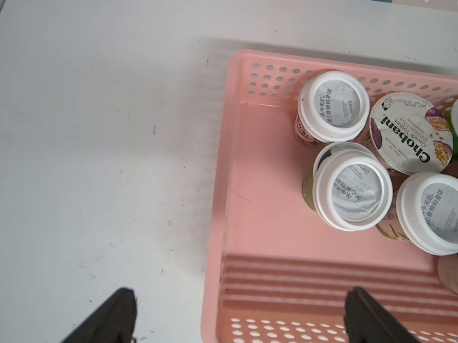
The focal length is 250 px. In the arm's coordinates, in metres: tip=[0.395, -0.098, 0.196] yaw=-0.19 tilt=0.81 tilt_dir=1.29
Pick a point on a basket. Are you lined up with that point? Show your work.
Basket: pixel (220, 190)
Where the gripper would land if lowered vertically: (225, 266)
Error right in the image: about -0.009 m
Error up in the image: about 0.061 m
Image right, in the arm's axes = (cos(yaw), sin(yaw)) = (cos(-0.19), sin(-0.19)) = (0.982, -0.189)
Image up, in the arm's axes = (-sin(yaw), cos(yaw)) = (0.189, 0.982)
Move = error right * image right + error up * image up = -0.009 * (0.982, -0.189) + 0.061 * (0.189, 0.982) = (0.003, 0.062) m
Goal = tip + move = (0.395, -0.098) + (0.003, 0.062) = (0.398, -0.036) m
Length of the move = sqrt(0.003^2 + 0.062^2) = 0.062 m
Lined up (within 0.02 m)? 0.062 >= 0.02, so no
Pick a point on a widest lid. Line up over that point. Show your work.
Widest lid: pixel (411, 132)
Where the gripper would land if lowered vertically: (225, 266)
Error right in the image: about 0.201 m
Error up in the image: about 0.130 m
Image right, in the arm's axes = (cos(yaw), sin(yaw)) = (cos(-0.19), sin(-0.19)) = (0.982, -0.189)
Image up, in the arm's axes = (-sin(yaw), cos(yaw)) = (0.189, 0.982)
Move = error right * image right + error up * image up = 0.201 * (0.982, -0.189) + 0.130 * (0.189, 0.982) = (0.222, 0.090) m
Goal = tip + move = (0.395, -0.098) + (0.222, 0.090) = (0.617, -0.008) m
Length of the move = sqrt(0.222^2 + 0.090^2) = 0.240 m
Lined up before the move (within 0.02 m)? 0.240 >= 0.02, so no
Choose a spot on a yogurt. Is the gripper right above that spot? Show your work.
Yogurt: pixel (440, 213)
Where the gripper would land if lowered vertically: (225, 266)
Error right in the image: about 0.197 m
Error up in the image: about 0.046 m
Image right, in the arm's axes = (cos(yaw), sin(yaw)) = (cos(-0.19), sin(-0.19)) = (0.982, -0.189)
Image up, in the arm's axes = (-sin(yaw), cos(yaw)) = (0.189, 0.982)
Move = error right * image right + error up * image up = 0.197 * (0.982, -0.189) + 0.046 * (0.189, 0.982) = (0.202, 0.008) m
Goal = tip + move = (0.395, -0.098) + (0.202, 0.008) = (0.597, -0.090) m
Length of the move = sqrt(0.202^2 + 0.008^2) = 0.202 m
Lined up (within 0.02 m)? 0.202 >= 0.02, so no
